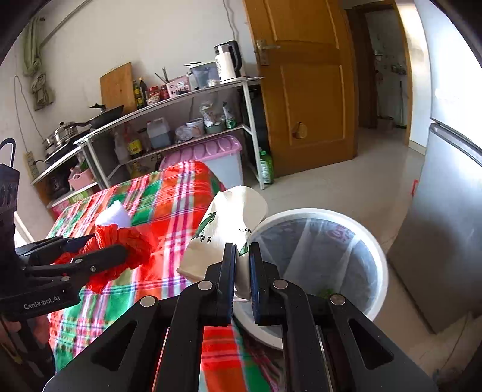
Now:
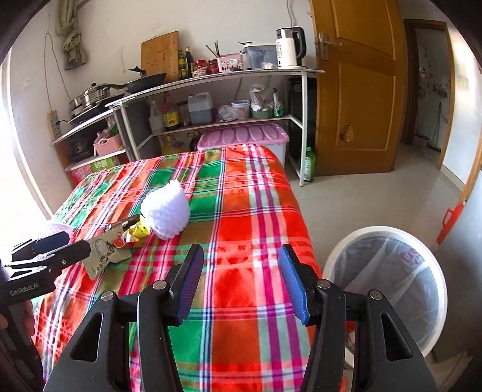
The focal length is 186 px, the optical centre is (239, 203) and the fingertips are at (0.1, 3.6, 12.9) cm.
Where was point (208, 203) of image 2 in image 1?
[144, 215]
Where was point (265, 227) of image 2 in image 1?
[177, 224]
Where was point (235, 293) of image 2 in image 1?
[150, 271]
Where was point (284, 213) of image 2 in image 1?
[194, 212]
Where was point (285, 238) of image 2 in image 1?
[190, 230]
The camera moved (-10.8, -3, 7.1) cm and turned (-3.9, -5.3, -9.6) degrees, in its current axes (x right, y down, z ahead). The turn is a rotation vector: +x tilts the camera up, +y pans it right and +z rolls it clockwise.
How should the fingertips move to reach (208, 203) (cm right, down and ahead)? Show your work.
Same point in image 1: (144, 215)
Lens distortion: too large to triangulate
Depth ≈ 28.0 cm
Right of the camera = (x - centre x) · depth / focal length = (208 - 239) · 28.0 / 186 = -4.7 cm
Down from the camera = (y - centre y) · depth / focal length = (203 - 203) · 28.0 / 186 = 0.0 cm
From the fingertips = (right, down, depth) - fingertips = (-4.7, 0.0, 28.0) - (0.1, 3.6, 12.9) = (-4.8, -3.6, 15.1) cm
Would the fingertips close on that exact spot? no
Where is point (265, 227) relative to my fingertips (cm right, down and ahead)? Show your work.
Same point in image 1: (177, 224)
Lens distortion: small
With the camera's turn undone = (177, 224) rotated by (3.9, 5.3, 9.6) degrees = (194, 202)
Shift in x = 194 - 265 = -71 px
Pixels from centre = 194 - 239 = -45 px
Depth = (focal length · move right - pixels from centre · move ahead) / shift = (186 · (-10.8) - (-45) · 7.1) / (-71) = (-2008.8 - (-319.5)) / (-71) = -1689.3 / (-71) = 23.8 cm
Right of the camera = (x - centre x) · depth / focal length = (265 - 239) · 23.8 / 186 = 3.3 cm
Down from the camera = (y - centre y) · depth / focal length = (227 - 203) · 23.8 / 186 = 3.1 cm
From the fingertips = (right, down, depth) - fingertips = (3.3, 3.1, 23.8) - (0.1, 3.6, 12.9) = (3.2, -0.5, 10.9) cm
Would the fingertips close on that exact spot? no
